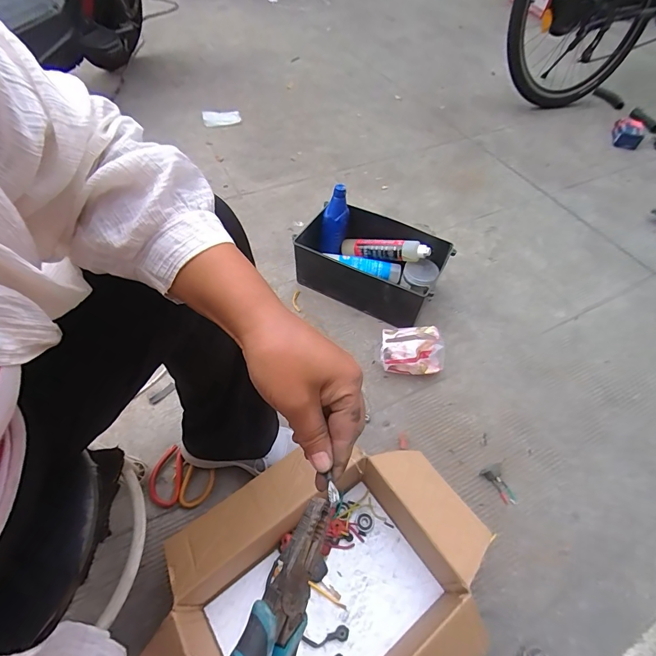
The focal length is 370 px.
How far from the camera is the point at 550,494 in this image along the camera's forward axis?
2.224 feet

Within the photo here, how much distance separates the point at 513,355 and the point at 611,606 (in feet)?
1.525

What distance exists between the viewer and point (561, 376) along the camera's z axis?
2.744 ft

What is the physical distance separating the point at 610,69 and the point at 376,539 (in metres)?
2.374

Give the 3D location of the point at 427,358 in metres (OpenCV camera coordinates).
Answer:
(0.210, 0.063, 0.775)

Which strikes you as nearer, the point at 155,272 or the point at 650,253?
the point at 155,272

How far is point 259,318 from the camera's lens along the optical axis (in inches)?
9.90

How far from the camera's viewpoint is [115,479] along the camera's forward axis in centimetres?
53.1

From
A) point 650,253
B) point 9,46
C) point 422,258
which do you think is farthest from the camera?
point 650,253

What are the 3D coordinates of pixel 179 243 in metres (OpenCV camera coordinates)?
(-0.107, -0.061, 0.265)

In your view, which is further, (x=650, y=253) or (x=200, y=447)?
(x=650, y=253)

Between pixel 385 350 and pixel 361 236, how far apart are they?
344mm

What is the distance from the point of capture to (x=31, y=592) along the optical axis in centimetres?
36.7

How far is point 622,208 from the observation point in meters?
1.247

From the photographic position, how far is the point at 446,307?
3.052ft

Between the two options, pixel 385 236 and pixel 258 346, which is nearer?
pixel 258 346

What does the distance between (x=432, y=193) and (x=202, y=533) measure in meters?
1.127

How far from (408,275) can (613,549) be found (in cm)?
64.4

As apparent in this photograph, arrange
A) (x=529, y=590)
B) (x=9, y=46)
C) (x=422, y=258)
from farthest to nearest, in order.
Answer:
(x=422, y=258), (x=529, y=590), (x=9, y=46)

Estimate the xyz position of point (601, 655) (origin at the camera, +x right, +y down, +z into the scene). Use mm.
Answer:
(407, 487, 547)

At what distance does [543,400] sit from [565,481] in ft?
0.539

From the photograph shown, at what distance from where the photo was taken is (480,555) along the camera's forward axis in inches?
19.71

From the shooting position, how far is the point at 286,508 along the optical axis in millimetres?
521
